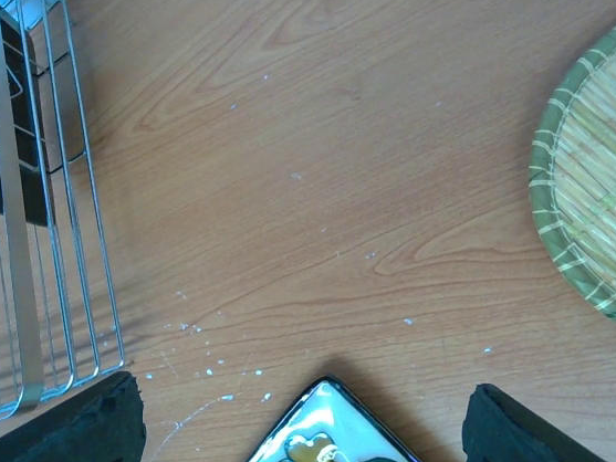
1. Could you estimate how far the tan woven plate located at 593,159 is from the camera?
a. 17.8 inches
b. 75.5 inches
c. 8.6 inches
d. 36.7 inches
c
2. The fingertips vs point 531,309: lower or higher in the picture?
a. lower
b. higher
a
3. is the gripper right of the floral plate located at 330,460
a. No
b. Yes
a
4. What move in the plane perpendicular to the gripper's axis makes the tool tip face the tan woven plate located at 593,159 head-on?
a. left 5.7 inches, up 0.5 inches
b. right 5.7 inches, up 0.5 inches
b
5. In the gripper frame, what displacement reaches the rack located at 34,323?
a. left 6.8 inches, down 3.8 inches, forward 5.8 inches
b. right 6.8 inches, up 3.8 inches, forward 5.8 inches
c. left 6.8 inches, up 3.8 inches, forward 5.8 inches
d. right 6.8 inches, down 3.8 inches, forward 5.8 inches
a
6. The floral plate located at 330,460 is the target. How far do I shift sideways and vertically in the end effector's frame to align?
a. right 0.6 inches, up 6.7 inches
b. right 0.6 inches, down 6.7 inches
b
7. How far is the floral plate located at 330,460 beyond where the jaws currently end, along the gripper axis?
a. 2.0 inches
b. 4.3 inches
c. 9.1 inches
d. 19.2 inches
b
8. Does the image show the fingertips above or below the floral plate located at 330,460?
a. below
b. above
b
